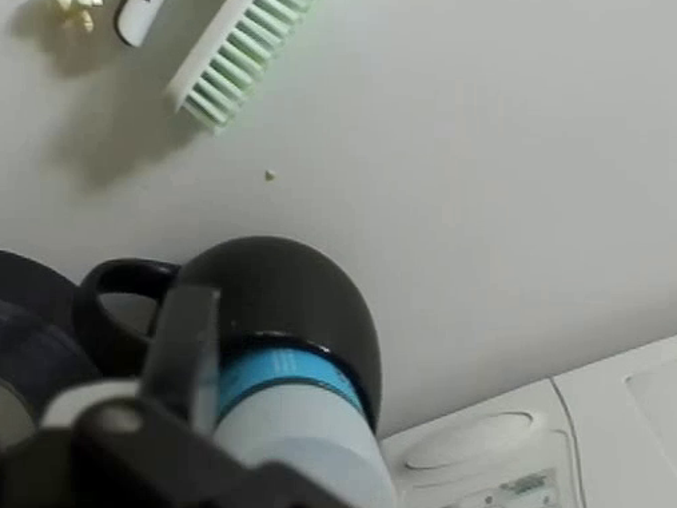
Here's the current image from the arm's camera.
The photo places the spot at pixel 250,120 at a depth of 17.6 inches.
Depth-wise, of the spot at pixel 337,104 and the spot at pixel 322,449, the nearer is the spot at pixel 322,449.
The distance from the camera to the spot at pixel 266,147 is 17.9 inches.
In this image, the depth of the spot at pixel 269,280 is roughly 16.2 inches.
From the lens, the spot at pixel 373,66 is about 17.5 inches away.
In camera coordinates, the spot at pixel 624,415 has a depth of 18.0 inches.
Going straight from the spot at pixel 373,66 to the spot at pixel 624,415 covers 7.7 inches.
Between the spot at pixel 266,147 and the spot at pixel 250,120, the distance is 0.6 inches.
